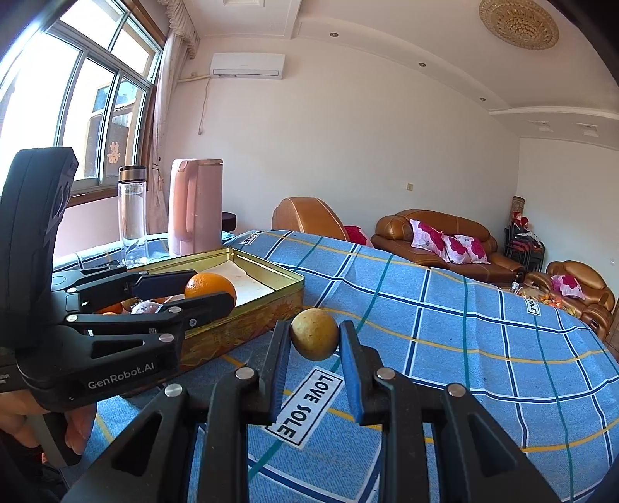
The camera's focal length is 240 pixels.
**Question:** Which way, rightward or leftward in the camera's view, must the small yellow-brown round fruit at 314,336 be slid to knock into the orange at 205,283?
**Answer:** leftward

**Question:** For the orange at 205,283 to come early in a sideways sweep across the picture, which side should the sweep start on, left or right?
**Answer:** left

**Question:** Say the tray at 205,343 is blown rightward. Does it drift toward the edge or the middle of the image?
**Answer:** the middle

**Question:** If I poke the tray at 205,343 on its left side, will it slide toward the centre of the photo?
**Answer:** yes

